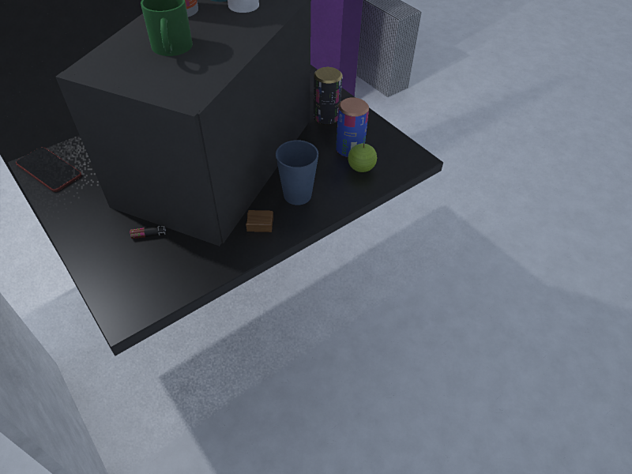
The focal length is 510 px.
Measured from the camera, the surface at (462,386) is 1.651m away.
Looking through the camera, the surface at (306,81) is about 1.154m away.
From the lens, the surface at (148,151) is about 0.872m away.
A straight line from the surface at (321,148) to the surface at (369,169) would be 0.141m long.
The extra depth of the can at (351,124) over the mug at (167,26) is 0.263m.
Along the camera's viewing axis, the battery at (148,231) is 0.997m out.
